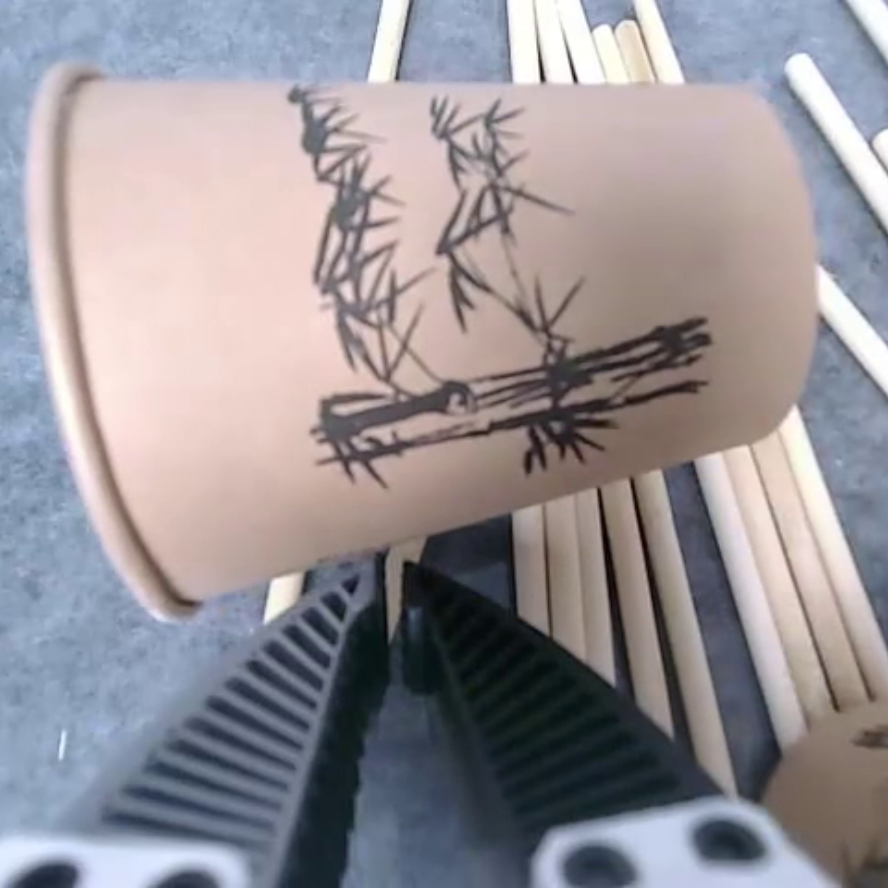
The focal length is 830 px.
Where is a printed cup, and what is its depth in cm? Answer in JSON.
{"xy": [419, 315], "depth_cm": 8.2}
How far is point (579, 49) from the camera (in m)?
0.177
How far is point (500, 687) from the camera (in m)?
0.099
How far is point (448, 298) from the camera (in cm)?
8.3
